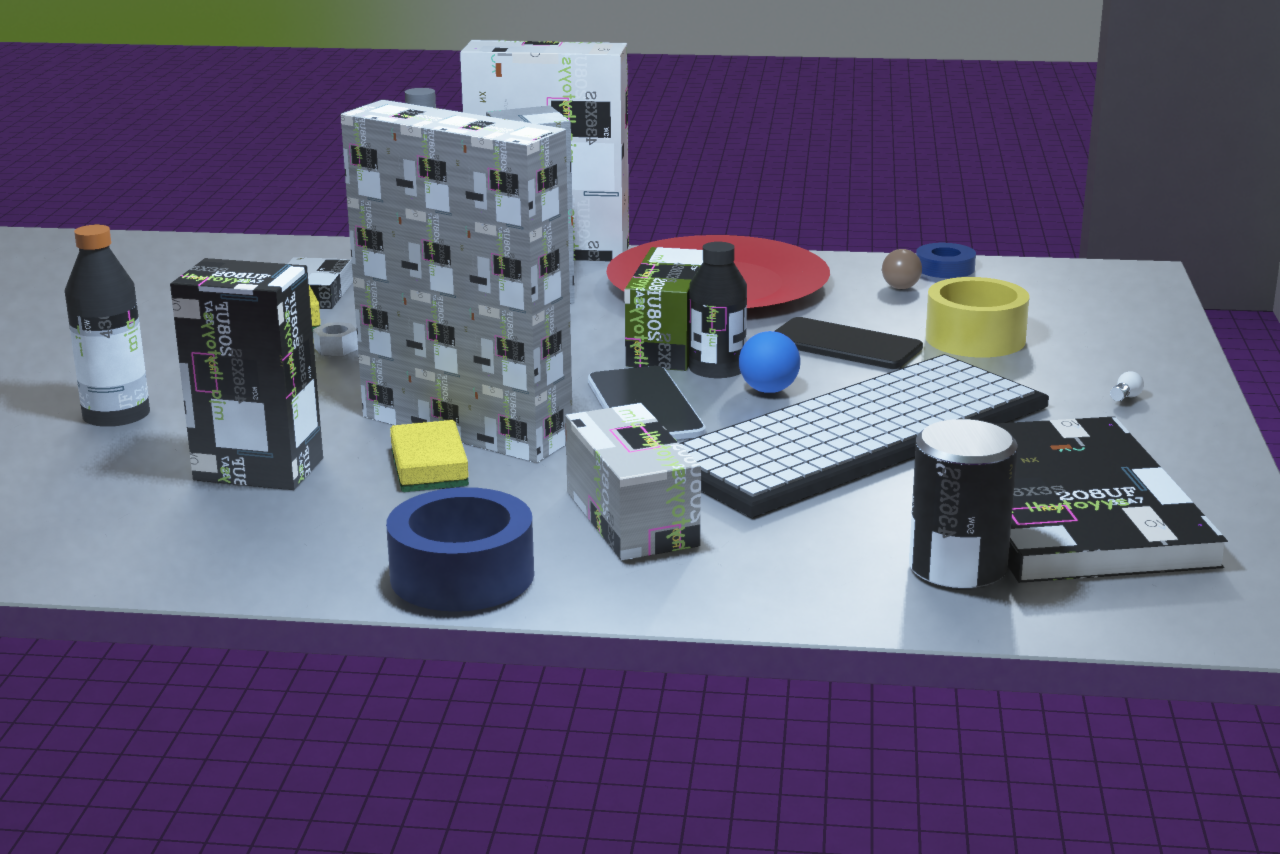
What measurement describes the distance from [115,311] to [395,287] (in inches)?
9.88

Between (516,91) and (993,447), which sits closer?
(993,447)

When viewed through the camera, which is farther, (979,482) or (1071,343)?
(1071,343)

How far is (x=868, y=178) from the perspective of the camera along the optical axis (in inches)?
191.40

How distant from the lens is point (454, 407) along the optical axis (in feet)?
5.31

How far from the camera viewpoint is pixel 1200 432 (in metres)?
1.64

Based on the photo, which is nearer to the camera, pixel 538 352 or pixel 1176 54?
pixel 538 352

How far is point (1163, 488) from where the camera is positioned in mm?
1484

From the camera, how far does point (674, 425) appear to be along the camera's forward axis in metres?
1.64

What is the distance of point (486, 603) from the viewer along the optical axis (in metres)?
1.36

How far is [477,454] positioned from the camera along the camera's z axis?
160.8 centimetres

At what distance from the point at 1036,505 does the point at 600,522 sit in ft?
1.12

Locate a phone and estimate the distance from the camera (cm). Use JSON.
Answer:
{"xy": [850, 342], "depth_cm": 182.1}

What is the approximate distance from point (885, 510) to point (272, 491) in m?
0.51

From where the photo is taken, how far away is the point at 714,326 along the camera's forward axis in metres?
1.74

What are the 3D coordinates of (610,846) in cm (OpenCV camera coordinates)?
(-3.6, 51.2, 226.6)

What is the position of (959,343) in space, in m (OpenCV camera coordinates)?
(0.311, -0.081, 1.805)

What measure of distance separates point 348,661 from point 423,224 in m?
1.24
